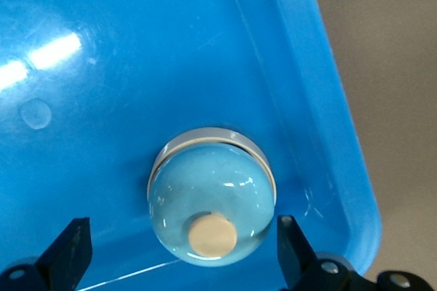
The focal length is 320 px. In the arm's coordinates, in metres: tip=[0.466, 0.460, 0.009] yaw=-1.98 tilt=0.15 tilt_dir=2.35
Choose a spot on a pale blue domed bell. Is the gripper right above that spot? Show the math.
Pale blue domed bell: at (213, 206)
Spot straight below the gripper: (183, 222)
Error right in the image ≈ 0.016 m
Error up in the image ≈ 0.026 m
Image right, in the arm's axes = (cos(yaw), sin(yaw)) = (cos(-1.98), sin(-1.98)) = (-0.398, -0.917)
Image up, in the arm's axes = (-sin(yaw), cos(yaw)) = (0.917, -0.398)
Move = error right × image right + error up × image up = 0.016 × (-0.398, -0.917) + 0.026 × (0.917, -0.398) = (0.017, -0.025) m
Goal = tip + move = (0.466, 0.460) + (0.017, -0.025) = (0.483, 0.435) m
Distance to move = √(0.017² + (-0.025)²) = 0.030 m
Lined up (within 0.02 m)? 0.030 ≥ 0.02, so no
